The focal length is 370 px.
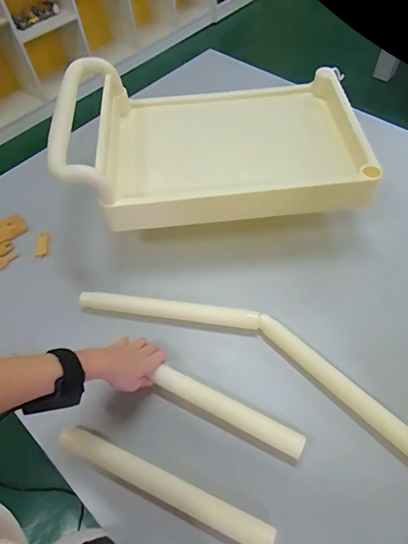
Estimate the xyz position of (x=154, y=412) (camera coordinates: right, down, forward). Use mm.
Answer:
(-76, 215, 568)

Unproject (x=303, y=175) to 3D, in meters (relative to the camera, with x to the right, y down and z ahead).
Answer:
(0.184, -0.179, 0.688)

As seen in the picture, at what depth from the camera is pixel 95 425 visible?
0.560m

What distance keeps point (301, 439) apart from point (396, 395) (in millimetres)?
190

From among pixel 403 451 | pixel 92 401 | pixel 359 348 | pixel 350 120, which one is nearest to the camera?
pixel 403 451

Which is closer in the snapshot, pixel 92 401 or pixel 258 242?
pixel 92 401

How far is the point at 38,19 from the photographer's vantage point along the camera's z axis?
2.127 metres

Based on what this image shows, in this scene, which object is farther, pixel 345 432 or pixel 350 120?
pixel 350 120

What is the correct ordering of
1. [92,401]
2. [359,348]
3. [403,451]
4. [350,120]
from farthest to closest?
[350,120]
[359,348]
[92,401]
[403,451]

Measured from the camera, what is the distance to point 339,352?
656 millimetres

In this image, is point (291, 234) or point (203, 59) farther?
point (203, 59)

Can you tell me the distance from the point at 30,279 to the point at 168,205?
32.1 centimetres

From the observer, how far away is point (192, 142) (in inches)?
30.51

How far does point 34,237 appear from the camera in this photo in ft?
2.457

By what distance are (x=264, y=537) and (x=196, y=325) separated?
0.313 metres

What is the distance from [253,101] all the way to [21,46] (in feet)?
5.967

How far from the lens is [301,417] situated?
21.48 inches

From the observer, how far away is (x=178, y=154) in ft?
2.469

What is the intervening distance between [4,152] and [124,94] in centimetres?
192.2

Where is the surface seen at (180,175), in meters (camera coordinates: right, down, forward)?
(-0.045, -0.187, 0.718)

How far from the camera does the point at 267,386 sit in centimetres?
59.0

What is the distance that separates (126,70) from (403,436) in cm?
269.4

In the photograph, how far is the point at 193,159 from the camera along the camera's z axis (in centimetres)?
75.0
